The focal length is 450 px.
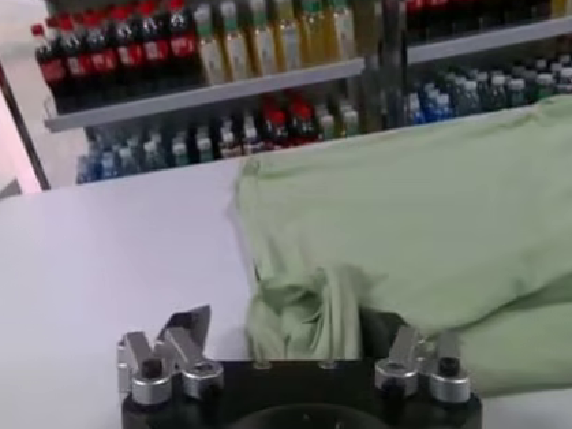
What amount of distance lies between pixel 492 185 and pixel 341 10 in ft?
3.246

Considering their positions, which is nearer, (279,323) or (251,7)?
(279,323)

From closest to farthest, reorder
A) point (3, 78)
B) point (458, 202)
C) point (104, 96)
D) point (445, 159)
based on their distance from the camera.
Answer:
point (458, 202)
point (445, 159)
point (3, 78)
point (104, 96)

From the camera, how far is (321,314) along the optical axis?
9.44 inches

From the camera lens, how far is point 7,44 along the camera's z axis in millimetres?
1504

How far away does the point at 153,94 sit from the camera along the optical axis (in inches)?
47.82

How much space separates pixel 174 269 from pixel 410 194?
190 millimetres

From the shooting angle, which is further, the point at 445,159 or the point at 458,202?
the point at 445,159

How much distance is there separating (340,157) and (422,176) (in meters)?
0.086

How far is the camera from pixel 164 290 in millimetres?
289

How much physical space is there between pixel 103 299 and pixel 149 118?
129.9cm

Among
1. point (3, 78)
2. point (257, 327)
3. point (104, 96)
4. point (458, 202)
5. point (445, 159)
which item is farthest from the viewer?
point (104, 96)

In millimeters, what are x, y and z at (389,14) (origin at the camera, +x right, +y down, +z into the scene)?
(249, -484, 1100)

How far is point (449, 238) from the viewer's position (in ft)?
0.980

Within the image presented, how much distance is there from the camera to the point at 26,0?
1444 millimetres

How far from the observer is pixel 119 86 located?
1.215m

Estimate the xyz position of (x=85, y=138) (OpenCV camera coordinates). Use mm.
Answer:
(-723, -272, 1571)

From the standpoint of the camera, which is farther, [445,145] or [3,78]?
[3,78]

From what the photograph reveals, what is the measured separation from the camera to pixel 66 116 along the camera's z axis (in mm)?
1202

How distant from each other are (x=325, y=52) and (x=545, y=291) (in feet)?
3.640

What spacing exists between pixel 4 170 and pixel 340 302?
218.1 cm

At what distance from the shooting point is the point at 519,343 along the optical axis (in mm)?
216

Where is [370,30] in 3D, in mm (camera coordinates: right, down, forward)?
(216, -473, 1170)
